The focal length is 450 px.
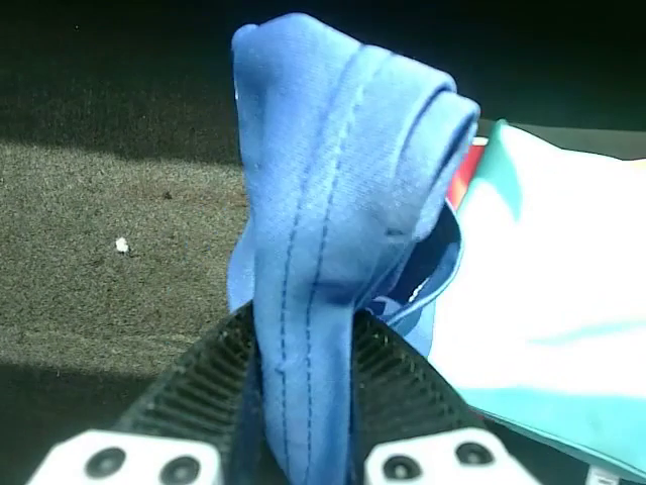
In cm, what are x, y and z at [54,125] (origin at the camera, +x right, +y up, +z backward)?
(-17.1, 7.2, -27.9)

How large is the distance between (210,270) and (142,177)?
0.07 metres

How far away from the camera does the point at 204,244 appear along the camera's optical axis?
280 millimetres

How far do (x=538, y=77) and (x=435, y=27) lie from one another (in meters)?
0.07

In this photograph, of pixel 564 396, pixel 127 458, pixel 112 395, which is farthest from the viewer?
pixel 112 395

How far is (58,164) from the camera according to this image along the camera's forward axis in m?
0.28

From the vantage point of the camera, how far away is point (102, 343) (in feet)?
0.90

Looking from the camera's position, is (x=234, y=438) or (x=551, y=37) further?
(x=551, y=37)

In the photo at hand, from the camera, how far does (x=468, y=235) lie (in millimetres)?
223

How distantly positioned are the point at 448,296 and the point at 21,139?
268 millimetres

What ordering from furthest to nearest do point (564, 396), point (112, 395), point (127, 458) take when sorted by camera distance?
point (112, 395) → point (564, 396) → point (127, 458)

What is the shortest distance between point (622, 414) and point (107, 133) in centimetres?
31.7

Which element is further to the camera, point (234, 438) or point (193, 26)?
point (193, 26)

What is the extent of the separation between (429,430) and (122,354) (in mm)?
238

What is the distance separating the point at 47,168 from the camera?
27.8 centimetres

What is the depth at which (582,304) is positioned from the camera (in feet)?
0.71

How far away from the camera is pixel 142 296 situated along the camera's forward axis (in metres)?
0.28

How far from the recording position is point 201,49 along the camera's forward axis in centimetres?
28.3

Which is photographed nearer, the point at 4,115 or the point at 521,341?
the point at 521,341

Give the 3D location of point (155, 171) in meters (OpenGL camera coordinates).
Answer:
(-0.109, 0.044, -0.281)

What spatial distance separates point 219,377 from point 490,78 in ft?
0.86

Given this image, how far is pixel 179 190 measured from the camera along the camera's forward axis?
0.28 metres

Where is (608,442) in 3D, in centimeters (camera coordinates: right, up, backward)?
(12.9, -9.3, -21.3)
